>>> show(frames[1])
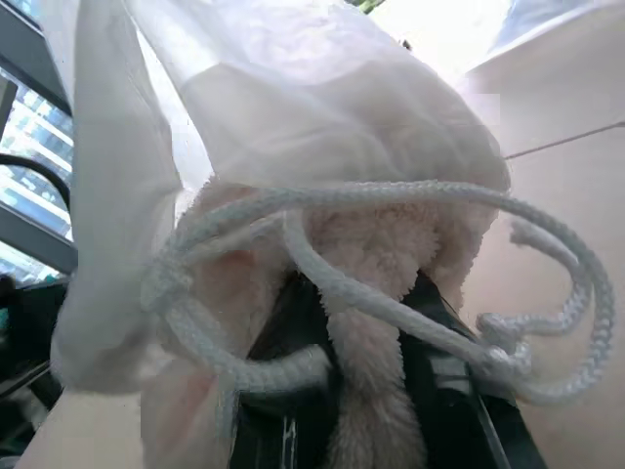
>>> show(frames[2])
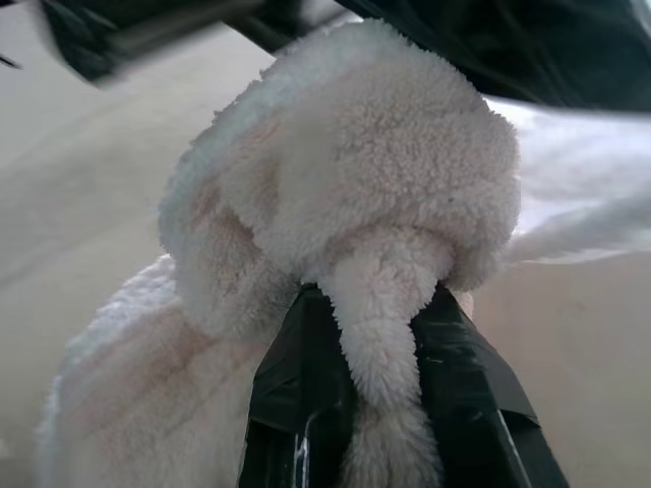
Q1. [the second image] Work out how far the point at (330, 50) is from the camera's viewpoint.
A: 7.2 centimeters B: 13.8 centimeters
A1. A: 7.2 centimeters

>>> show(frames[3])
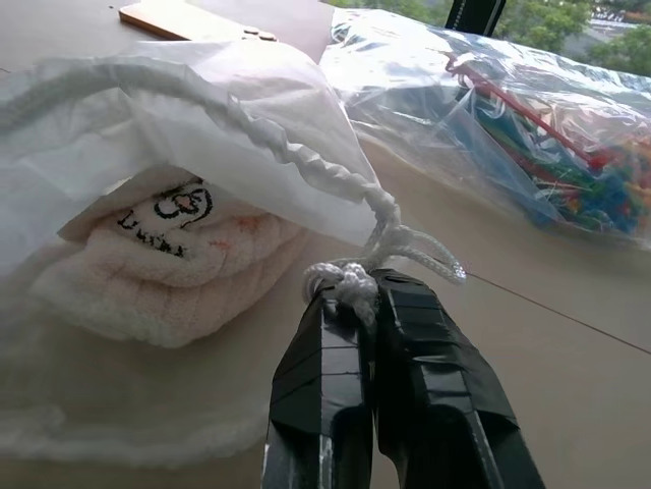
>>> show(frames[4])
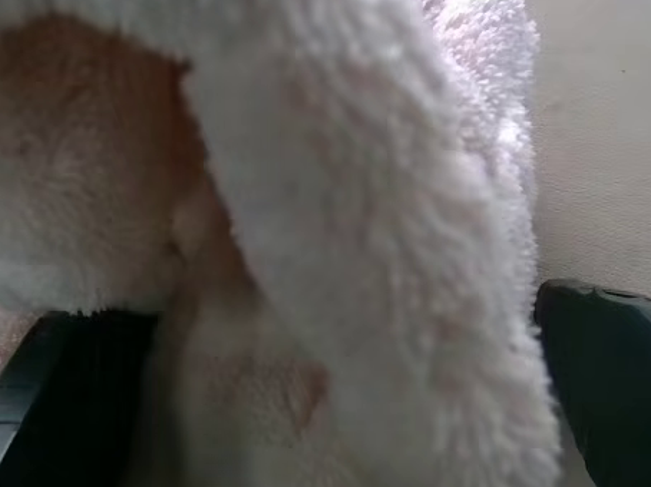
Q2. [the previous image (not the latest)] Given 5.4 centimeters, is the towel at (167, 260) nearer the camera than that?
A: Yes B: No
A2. B: No

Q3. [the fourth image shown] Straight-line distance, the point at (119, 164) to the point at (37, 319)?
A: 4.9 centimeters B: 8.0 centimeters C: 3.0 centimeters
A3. C: 3.0 centimeters

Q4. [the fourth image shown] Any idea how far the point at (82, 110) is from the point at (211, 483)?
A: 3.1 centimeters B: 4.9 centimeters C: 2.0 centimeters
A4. B: 4.9 centimeters

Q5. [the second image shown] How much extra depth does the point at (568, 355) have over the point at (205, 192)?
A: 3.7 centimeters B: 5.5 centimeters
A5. A: 3.7 centimeters

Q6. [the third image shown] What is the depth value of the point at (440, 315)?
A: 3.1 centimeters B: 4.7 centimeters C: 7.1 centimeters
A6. C: 7.1 centimeters

